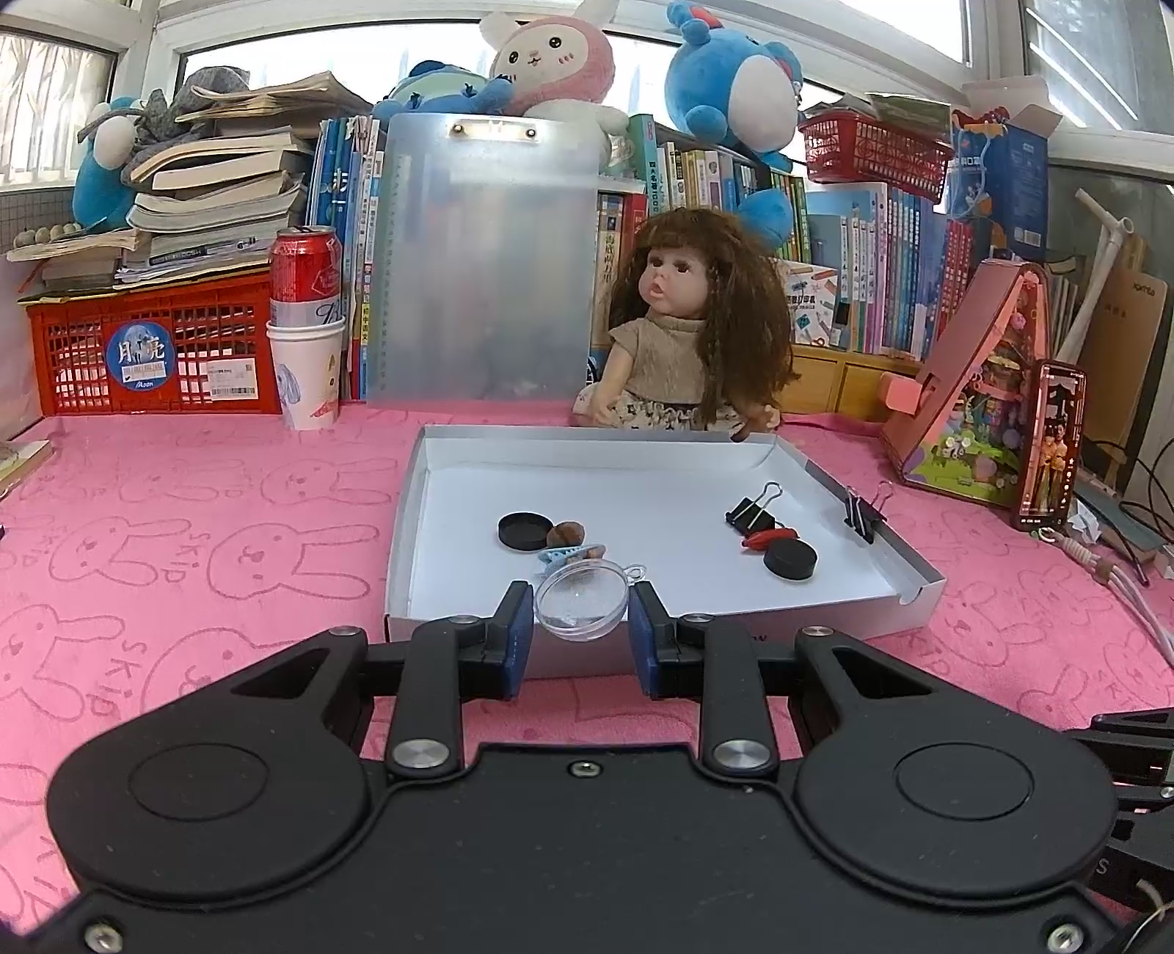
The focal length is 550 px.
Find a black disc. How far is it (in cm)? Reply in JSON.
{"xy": [525, 530], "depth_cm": 33.0}
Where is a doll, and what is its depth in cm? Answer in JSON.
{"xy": [690, 331], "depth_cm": 48.8}
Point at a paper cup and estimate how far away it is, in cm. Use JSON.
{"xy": [305, 346], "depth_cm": 43.2}
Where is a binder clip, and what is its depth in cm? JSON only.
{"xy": [753, 512], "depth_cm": 37.0}
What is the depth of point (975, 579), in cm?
33.2
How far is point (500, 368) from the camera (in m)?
0.56
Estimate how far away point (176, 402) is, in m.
0.48
